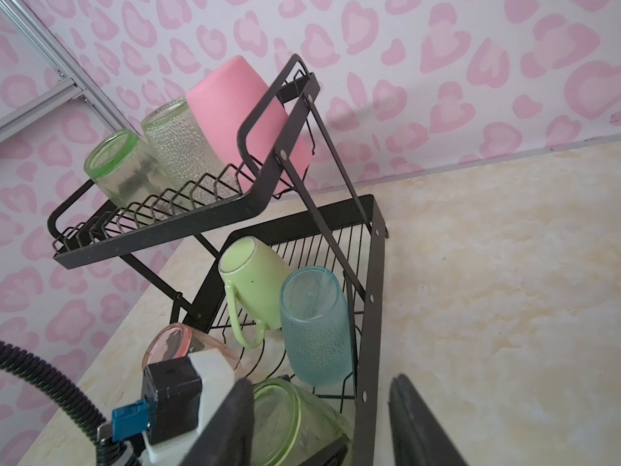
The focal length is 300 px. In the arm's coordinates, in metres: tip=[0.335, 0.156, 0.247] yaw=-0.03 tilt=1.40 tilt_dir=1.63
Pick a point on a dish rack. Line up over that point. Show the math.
Dish rack: at (369, 324)
Going straight down, the gripper lands: below the image
Error right in the image ≈ -0.033 m
Error up in the image ≈ 0.144 m
Image right, in the arm's axes = (cos(yaw), sin(yaw)) = (cos(-0.03), sin(-0.03)) = (1.000, -0.030)
Image up, in the arm's axes = (-sin(yaw), cos(yaw)) = (0.030, 1.000)
Move = error right * image right + error up * image up = -0.033 * (1.000, -0.030) + 0.144 * (0.030, 1.000) = (-0.029, 0.145) m
New position = tip + move = (0.335, 0.156) + (-0.029, 0.145) = (0.306, 0.301) m
Length of the move = sqrt((-0.029)^2 + 0.145^2) = 0.148 m
Lined up before moving (within 0.02 m)? 0.148 >= 0.02, so no
